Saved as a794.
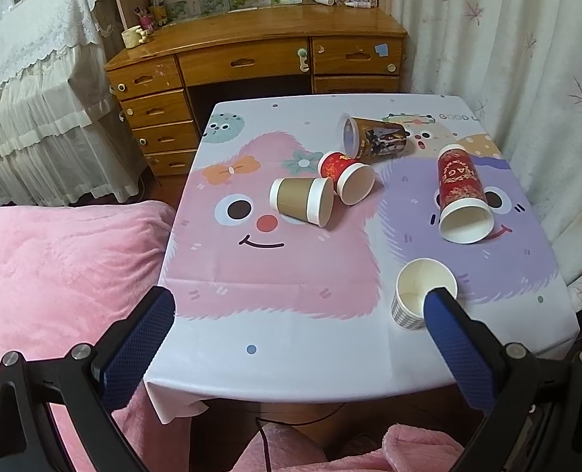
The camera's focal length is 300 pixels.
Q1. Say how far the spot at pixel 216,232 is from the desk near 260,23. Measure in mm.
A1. 1076 mm

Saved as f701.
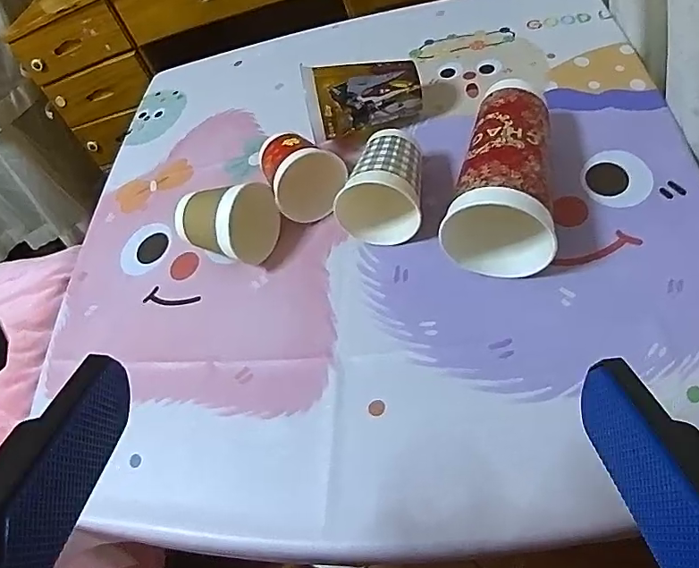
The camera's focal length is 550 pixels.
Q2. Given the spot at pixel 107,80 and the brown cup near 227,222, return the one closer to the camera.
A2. the brown cup near 227,222

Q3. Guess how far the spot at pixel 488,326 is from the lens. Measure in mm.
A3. 457 mm

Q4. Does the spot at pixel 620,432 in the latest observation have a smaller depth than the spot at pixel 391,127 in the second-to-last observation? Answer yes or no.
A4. yes

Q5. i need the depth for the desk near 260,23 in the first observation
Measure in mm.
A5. 1073 mm

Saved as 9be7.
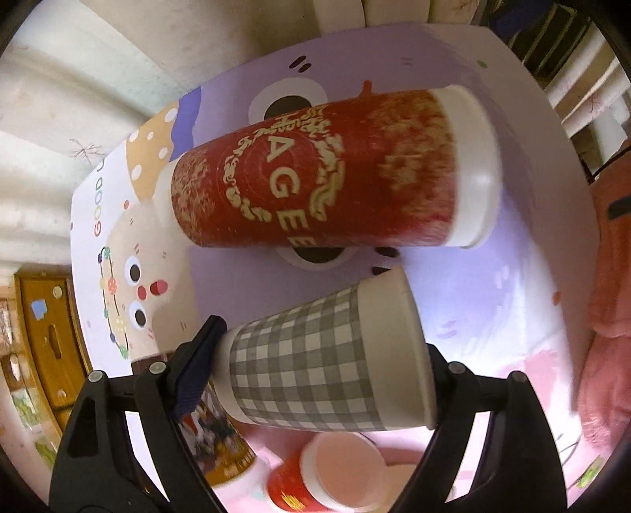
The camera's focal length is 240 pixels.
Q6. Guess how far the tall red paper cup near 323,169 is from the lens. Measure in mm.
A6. 87 mm

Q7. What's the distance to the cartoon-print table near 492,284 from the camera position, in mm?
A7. 141 mm

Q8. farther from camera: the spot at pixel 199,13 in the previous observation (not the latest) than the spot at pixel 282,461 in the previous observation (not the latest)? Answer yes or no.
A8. yes

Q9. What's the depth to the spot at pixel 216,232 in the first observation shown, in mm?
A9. 547 mm

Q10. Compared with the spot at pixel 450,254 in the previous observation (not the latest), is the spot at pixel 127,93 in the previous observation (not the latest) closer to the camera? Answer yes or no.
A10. no

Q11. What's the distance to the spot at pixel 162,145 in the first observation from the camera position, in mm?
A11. 1426 mm

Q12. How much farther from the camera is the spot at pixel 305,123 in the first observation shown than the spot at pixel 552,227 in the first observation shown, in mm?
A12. 288 mm

